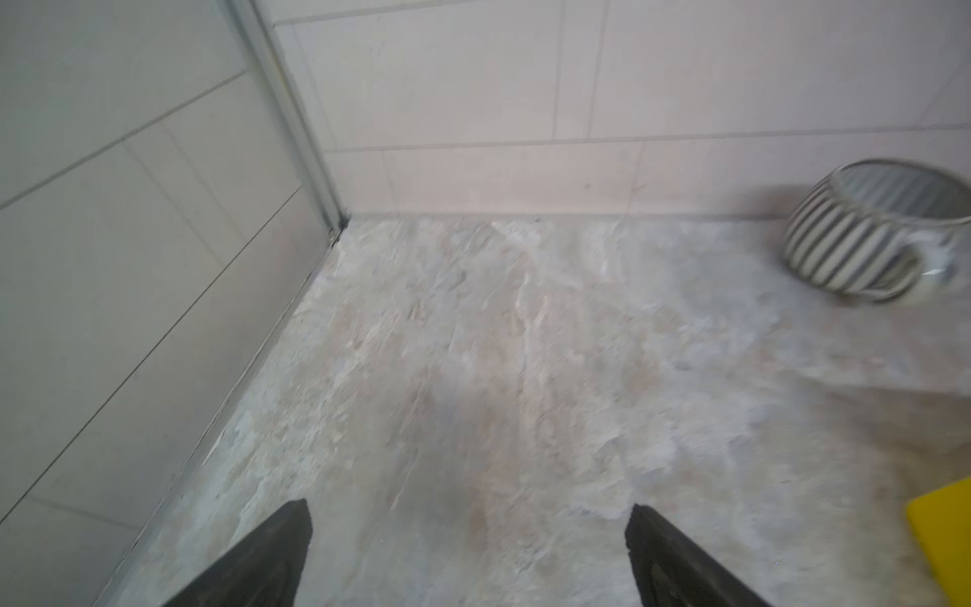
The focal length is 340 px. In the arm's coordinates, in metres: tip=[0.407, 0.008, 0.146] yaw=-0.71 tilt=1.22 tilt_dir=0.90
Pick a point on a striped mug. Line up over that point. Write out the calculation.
Striped mug: pixel (861, 231)
Spot straight below the gripper: (497, 583)
Error right in the picture ≈ 0.275 m
Error up in the picture ≈ 0.178 m
Picture right, in the arm's axes = (cos(yaw), sin(yaw)) = (cos(-0.71), sin(-0.71)) = (0.758, -0.652)
Picture up, in the arm's axes = (-sin(yaw), cos(yaw)) = (0.652, 0.758)
Move = error right × picture right + error up × picture up = 0.275 × (0.758, -0.652) + 0.178 × (0.652, 0.758) = (0.325, -0.044) m
Goal = tip + move = (0.407, 0.008) + (0.325, -0.044) = (0.732, -0.036) m
Length of the move = √(0.325² + (-0.044)²) = 0.328 m
Lined up before the move (within 0.02 m)? 0.328 ≥ 0.02, so no
